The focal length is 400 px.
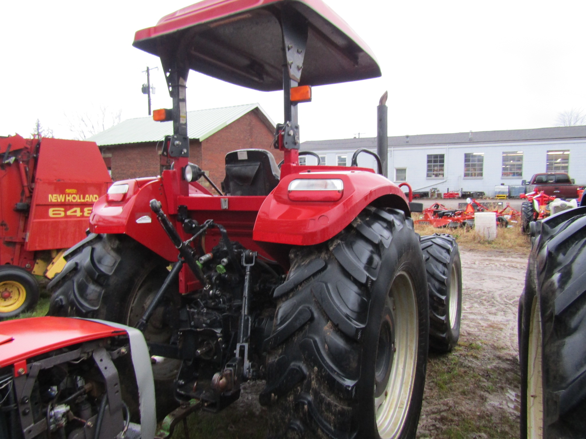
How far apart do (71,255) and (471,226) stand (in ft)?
36.0

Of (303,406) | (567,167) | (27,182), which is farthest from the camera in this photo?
(567,167)

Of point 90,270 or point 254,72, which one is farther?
point 254,72

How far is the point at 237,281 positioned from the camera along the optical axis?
7.33 ft

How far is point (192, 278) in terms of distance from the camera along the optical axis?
2.54m

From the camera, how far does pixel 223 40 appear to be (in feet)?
8.67

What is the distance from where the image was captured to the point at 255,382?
3.04m

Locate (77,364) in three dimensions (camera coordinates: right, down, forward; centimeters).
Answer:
(-77, 51, 143)

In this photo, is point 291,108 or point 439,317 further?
point 439,317

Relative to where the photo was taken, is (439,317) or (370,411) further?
(439,317)

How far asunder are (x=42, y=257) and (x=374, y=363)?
19.5 feet

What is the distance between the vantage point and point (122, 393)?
160 centimetres

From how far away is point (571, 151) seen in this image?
2989cm

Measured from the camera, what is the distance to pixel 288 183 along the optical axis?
186 cm

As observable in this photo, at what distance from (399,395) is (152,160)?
2117cm

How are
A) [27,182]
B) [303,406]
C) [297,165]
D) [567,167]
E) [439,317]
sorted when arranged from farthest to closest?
[567,167] > [27,182] > [439,317] > [297,165] > [303,406]

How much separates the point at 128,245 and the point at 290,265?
106 centimetres

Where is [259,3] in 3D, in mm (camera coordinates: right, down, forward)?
(-160, -1022, 1897)

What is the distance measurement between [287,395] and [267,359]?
156 millimetres

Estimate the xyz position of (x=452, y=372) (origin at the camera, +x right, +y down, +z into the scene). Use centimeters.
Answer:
(126, 121, 317)

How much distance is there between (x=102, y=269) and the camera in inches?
90.2

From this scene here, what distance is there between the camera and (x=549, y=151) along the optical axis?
30.4 metres

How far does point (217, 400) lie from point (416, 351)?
3.87 feet
